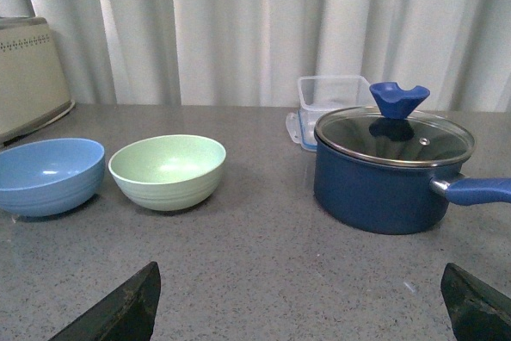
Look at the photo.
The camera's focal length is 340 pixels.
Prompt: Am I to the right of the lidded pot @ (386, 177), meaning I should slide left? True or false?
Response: False

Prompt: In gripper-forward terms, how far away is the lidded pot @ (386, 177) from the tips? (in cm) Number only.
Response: 22

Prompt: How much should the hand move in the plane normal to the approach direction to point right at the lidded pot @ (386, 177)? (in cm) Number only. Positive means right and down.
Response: 11, 8

